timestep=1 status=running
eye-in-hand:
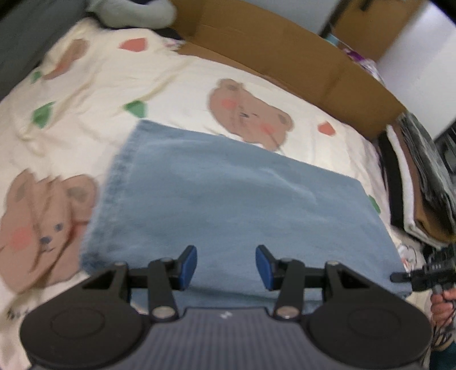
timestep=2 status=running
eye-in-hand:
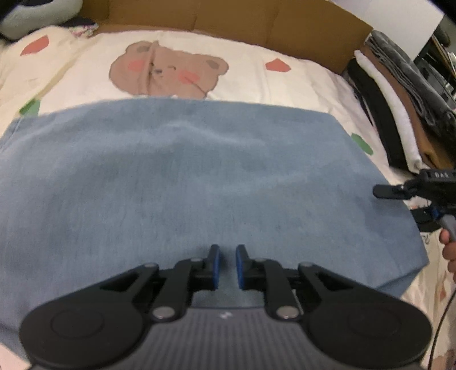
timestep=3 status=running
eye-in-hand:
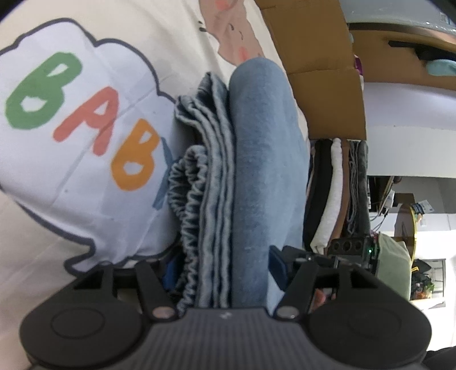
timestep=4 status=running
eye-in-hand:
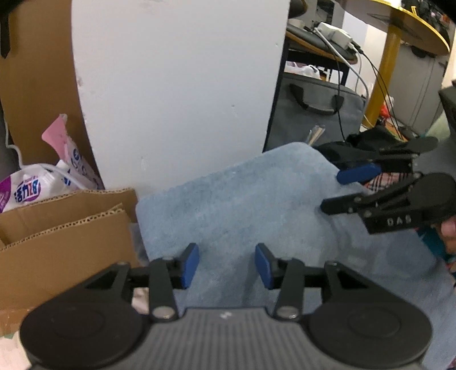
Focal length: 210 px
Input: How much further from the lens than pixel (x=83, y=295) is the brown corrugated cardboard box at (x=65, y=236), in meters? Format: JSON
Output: {"value_m": 0.108}
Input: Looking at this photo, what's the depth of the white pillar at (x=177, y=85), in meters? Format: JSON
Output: {"value_m": 0.179}
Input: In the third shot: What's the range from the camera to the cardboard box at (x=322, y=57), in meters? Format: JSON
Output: {"value_m": 0.421}
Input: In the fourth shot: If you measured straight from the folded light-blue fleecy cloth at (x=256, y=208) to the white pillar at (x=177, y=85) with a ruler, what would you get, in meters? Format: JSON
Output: {"value_m": 0.136}
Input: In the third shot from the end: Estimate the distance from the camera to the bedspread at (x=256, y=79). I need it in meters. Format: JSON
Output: {"value_m": 0.315}
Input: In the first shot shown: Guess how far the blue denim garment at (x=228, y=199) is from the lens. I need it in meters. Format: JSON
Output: {"value_m": 0.262}
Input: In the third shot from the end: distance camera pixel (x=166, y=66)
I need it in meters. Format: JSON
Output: {"value_m": 0.280}
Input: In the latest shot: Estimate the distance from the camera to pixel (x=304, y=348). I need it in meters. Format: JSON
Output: {"value_m": 0.044}
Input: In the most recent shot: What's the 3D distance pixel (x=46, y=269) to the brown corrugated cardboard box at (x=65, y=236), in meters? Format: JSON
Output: {"value_m": 0.100}
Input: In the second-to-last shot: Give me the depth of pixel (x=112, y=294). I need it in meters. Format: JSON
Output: {"value_m": 0.067}
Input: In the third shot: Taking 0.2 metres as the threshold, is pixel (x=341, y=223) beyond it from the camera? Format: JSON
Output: {"value": true}
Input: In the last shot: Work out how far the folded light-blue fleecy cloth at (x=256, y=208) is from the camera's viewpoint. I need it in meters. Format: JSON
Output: {"value_m": 0.177}
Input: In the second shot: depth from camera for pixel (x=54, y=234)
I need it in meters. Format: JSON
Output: {"value_m": 0.114}
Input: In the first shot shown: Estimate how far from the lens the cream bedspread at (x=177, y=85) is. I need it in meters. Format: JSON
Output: {"value_m": 0.383}
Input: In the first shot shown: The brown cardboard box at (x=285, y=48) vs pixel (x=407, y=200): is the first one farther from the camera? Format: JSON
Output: {"value": true}
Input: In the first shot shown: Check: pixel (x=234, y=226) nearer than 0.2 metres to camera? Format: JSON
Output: {"value": false}
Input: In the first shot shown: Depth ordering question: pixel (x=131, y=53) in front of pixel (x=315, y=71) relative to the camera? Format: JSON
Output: {"value": true}
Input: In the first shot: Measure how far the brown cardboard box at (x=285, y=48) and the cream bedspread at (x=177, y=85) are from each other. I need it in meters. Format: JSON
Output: {"value_m": 0.362}
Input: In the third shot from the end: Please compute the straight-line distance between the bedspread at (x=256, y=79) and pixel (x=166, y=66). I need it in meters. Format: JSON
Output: {"value_m": 0.149}
